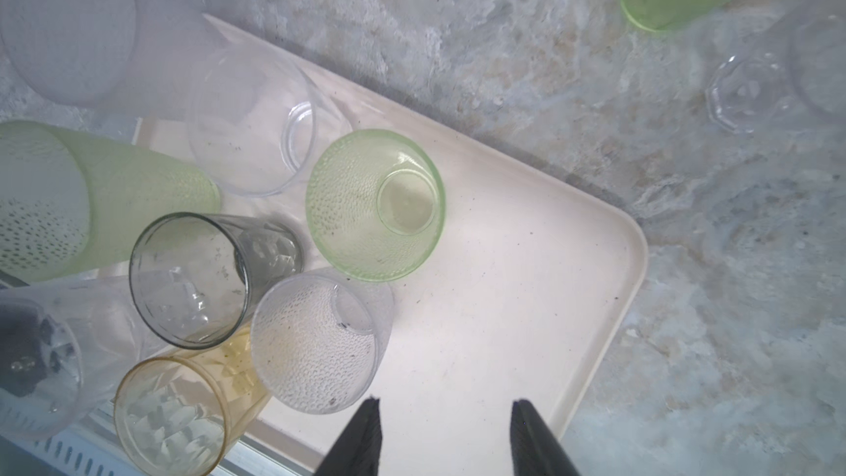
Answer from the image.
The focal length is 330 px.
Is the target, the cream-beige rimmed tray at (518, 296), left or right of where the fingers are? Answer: Right.
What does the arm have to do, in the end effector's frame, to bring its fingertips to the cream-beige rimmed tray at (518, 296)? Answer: Right by 5.5 centimeters / down by 6.4 centimeters / forward by 13.5 centimeters.
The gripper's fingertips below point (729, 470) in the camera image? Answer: No.
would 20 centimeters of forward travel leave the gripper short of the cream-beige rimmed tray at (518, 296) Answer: No.
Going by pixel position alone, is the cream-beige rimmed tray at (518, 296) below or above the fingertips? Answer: Above.
